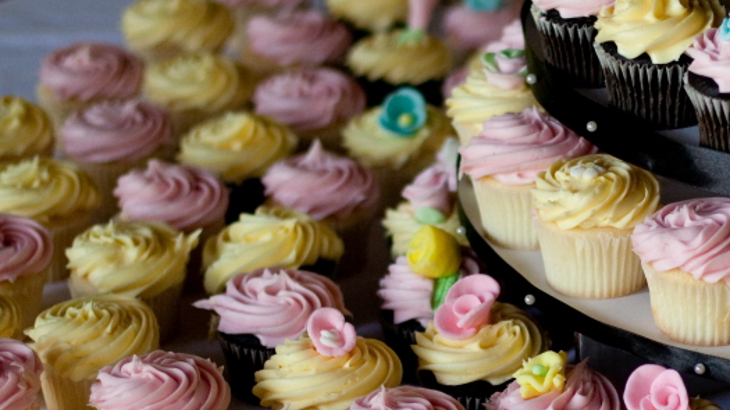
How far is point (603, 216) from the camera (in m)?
2.492
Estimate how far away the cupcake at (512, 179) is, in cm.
262.9
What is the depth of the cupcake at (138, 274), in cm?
283.8
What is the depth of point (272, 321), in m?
2.693
